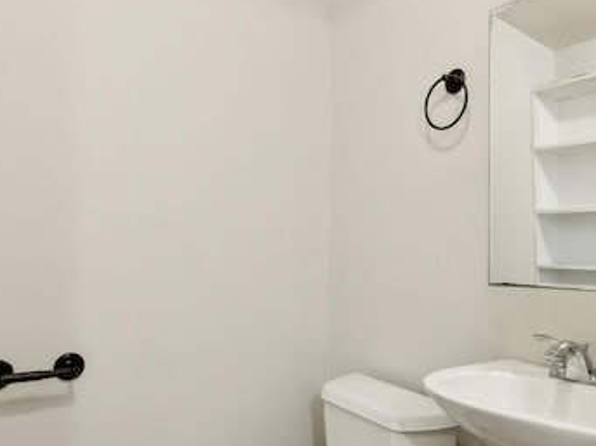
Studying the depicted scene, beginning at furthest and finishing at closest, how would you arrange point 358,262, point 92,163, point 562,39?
point 358,262 → point 92,163 → point 562,39

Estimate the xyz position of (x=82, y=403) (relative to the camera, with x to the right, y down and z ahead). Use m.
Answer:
(-0.59, 0.51, 1.40)

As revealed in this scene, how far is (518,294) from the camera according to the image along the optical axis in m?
1.19

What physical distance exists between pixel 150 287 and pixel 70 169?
389 mm

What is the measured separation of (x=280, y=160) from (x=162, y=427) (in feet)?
3.17

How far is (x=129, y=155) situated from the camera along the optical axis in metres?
1.52

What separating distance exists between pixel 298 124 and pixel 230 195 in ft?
1.29

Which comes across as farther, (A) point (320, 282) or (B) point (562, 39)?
(A) point (320, 282)

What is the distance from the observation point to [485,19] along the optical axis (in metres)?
1.34

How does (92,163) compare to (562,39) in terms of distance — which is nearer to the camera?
(562,39)

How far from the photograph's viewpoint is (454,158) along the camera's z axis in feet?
4.60

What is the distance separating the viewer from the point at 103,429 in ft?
4.65

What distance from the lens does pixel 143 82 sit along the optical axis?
155 centimetres

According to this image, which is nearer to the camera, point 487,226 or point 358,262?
point 487,226

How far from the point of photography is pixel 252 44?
69.5 inches

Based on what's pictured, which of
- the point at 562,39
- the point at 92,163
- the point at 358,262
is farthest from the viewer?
the point at 358,262

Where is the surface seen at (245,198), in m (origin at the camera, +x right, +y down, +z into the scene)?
(-0.17, -0.08, 1.71)

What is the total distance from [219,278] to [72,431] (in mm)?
588

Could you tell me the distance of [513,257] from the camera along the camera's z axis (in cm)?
123

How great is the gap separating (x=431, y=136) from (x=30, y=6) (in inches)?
44.8

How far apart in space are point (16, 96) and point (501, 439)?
1419 mm

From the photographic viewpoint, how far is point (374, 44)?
1.73 meters

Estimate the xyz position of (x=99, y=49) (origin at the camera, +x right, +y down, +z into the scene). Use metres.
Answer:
(-0.54, -0.48, 1.50)
